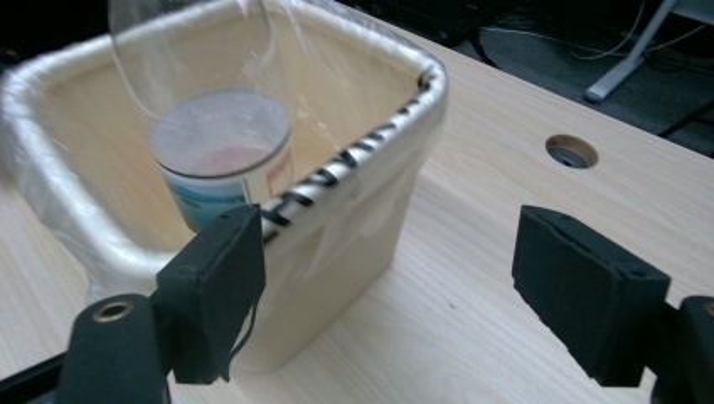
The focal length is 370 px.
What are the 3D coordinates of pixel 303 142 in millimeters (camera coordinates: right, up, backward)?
(-38, 44, -269)

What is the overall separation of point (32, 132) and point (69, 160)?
0.02 m

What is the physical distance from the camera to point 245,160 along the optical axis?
15.6 cm

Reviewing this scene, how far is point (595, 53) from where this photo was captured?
165.0cm

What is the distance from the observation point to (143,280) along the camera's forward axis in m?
0.11

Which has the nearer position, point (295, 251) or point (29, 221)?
point (295, 251)

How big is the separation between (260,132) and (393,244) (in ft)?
0.42

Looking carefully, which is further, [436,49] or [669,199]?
[436,49]

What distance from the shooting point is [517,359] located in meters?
0.23

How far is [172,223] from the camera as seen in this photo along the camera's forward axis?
0.847ft

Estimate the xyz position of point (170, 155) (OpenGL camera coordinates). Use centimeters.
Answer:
(-7.6, 1.9, -14.9)

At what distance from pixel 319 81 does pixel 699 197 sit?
343 millimetres

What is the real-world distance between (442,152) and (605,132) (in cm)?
17.7

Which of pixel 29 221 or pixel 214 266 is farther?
pixel 29 221

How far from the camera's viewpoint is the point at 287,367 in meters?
0.23

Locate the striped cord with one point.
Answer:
[354,159]

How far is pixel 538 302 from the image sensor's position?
8.7 centimetres

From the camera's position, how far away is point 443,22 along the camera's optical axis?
64.07 inches
